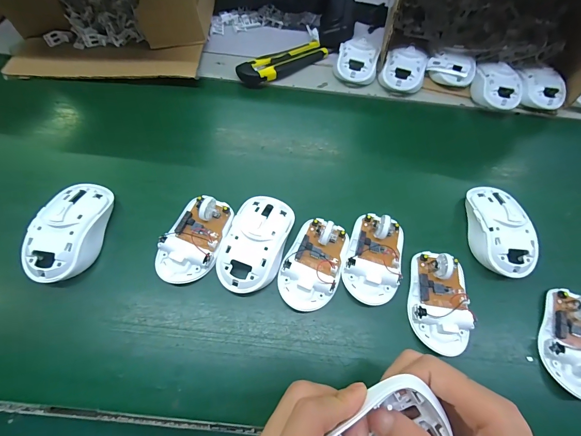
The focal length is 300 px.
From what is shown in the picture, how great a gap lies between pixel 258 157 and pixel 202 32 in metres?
0.205

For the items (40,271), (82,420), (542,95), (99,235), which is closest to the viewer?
(82,420)

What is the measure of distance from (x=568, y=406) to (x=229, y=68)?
536 mm

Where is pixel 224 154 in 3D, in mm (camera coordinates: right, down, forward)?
(-81, -78, 365)

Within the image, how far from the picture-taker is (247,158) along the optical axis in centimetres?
36.4

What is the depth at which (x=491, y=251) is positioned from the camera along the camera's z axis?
0.998ft

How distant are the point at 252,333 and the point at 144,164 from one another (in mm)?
233

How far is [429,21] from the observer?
1.553 feet

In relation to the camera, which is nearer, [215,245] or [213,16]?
[215,245]

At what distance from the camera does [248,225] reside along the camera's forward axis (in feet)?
0.966

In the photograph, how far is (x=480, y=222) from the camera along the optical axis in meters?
0.318

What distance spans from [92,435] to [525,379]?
380mm

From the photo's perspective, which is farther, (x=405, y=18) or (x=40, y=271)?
(x=405, y=18)

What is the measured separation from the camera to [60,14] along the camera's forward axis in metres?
0.400

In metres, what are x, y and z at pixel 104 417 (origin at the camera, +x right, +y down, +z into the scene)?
(-0.154, 0.165, 0.247)

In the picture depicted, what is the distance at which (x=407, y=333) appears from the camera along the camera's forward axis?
0.286 m

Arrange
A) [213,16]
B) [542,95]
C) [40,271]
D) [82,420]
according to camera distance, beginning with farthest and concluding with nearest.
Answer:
[213,16] → [542,95] → [40,271] → [82,420]

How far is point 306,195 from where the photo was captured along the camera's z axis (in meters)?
0.349

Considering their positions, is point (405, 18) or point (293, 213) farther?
point (405, 18)

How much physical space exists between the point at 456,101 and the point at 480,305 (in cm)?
28.5

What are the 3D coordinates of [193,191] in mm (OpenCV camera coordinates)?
(-109, -29, 337)

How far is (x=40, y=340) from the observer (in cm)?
26.6

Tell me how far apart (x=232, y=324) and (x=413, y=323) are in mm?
174
